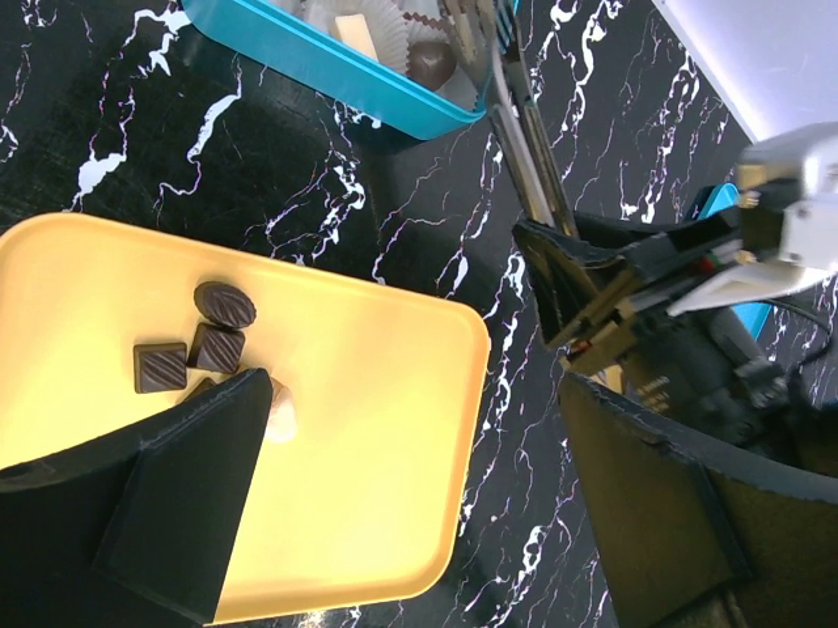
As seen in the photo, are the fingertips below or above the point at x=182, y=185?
The fingertips appear below the point at x=182, y=185 in the photo.
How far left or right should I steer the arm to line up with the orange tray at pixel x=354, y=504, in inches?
It's 1.8 in to the left.
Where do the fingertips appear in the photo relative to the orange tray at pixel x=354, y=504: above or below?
The fingertips appear above the orange tray at pixel x=354, y=504 in the photo.
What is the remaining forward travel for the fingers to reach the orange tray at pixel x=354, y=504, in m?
The orange tray at pixel x=354, y=504 is 0.050 m ahead.
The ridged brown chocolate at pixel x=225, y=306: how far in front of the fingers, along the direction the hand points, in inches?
Close to 4.3 in.
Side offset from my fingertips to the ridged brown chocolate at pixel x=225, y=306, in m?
Maybe 0.110 m to the left.
